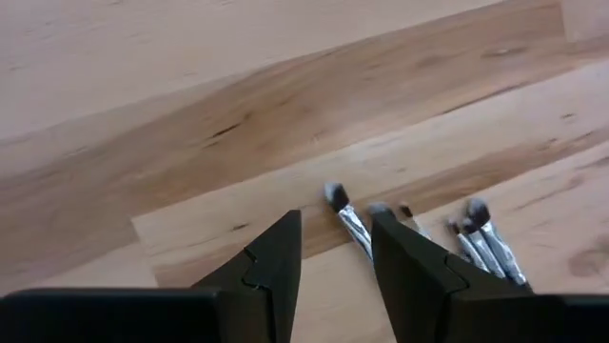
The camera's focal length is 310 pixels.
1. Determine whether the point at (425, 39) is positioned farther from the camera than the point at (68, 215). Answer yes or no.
yes
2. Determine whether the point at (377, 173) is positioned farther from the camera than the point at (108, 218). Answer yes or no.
yes
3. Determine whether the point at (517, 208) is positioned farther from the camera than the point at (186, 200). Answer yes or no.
yes
